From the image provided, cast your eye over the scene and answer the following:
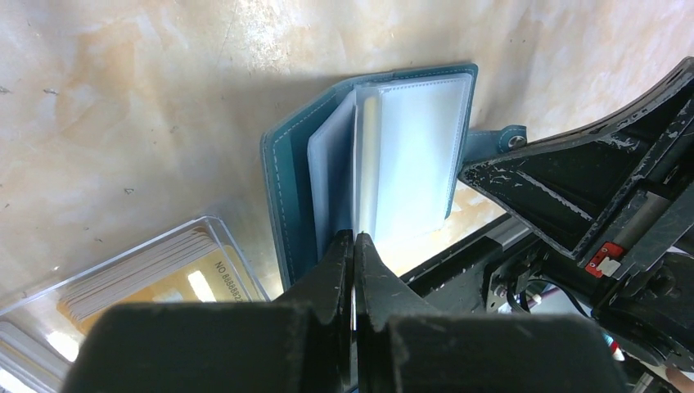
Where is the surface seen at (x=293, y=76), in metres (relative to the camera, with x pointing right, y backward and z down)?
(-0.025, -0.146, -0.050)

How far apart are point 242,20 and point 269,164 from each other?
5.3cm

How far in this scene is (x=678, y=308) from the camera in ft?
0.858

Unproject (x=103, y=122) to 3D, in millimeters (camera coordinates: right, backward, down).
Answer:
(-84, -117, -25)

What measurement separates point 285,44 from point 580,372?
140 mm

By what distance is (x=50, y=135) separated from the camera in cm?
11.1

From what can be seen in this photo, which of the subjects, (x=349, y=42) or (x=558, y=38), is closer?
(x=349, y=42)

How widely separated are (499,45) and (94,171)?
0.210 m

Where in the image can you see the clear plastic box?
(209, 221)

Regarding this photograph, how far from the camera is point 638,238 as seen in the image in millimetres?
163

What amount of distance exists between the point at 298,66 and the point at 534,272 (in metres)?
0.316

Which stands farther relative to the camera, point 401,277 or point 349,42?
point 401,277

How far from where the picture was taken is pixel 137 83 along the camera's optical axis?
0.117 m

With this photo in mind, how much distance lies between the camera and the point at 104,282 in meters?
0.131

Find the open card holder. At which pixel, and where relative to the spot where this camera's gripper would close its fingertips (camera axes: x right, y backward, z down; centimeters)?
[286,188], offset (-2.4, 2.2, -2.2)

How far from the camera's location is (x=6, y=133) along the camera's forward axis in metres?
0.105

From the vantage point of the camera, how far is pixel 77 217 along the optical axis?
126 millimetres

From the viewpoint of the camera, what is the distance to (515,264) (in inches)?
13.29
